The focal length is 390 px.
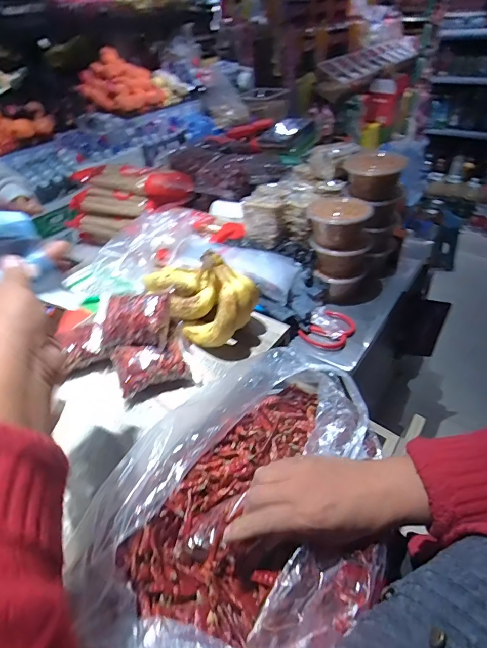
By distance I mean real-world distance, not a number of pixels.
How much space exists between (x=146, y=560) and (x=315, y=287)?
50.8 cm

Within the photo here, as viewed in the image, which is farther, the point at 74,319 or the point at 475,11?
the point at 475,11

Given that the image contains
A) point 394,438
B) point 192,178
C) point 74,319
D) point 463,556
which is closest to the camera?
point 463,556

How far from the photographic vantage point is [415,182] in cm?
109.1

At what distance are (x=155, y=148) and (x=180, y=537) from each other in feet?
6.995

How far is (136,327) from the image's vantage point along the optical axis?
523mm

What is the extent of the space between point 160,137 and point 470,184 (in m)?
1.776

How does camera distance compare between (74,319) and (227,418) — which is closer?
(227,418)

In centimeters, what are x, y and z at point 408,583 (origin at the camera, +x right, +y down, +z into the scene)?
(11.9, 18.7, 28.0)

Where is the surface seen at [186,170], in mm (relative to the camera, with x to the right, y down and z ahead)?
(-146, -393, 999)

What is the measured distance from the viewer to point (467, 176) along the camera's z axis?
228.9 cm

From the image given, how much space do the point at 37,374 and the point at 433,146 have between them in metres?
2.585

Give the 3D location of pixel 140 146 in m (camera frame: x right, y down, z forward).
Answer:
(-0.533, -0.917, 2.017)

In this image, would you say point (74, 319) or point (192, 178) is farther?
point (192, 178)

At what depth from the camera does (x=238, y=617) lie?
338mm

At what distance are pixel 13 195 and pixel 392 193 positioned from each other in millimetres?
831

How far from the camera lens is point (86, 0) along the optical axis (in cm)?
195.2

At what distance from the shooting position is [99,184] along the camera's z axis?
935 mm

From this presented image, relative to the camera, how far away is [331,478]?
35.4cm

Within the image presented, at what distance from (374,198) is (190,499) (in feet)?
1.960

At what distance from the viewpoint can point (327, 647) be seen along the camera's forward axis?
30.1 centimetres

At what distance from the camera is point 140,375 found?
518 millimetres

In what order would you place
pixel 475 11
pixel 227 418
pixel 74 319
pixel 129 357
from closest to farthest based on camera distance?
pixel 227 418
pixel 129 357
pixel 74 319
pixel 475 11
